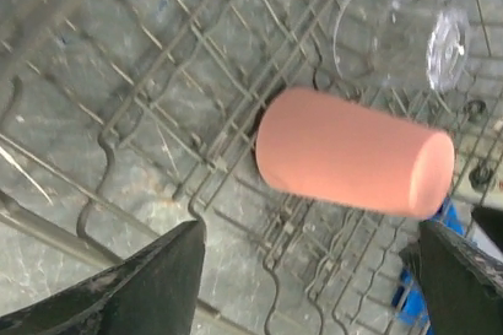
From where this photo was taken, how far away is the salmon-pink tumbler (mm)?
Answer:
Its depth is about 332 mm.
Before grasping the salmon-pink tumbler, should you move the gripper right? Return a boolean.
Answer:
true
